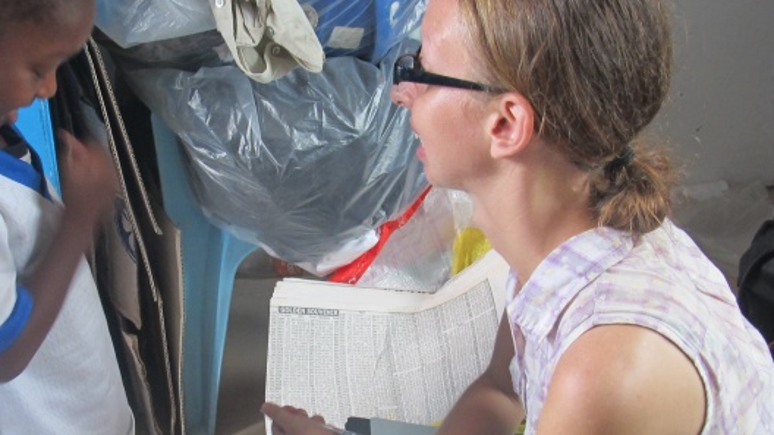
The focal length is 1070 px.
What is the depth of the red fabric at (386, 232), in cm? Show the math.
Opposite edges: (329, 281), (429, 189)
True span ≈ 23.0 cm
Span in pixels = sqrt((429 - 329)^2 + (281 - 189)^2) = 136 px
Distance from the camera = focal length * true span / span in pixels = 1070 * 23.0 / 136 = 181.0 cm
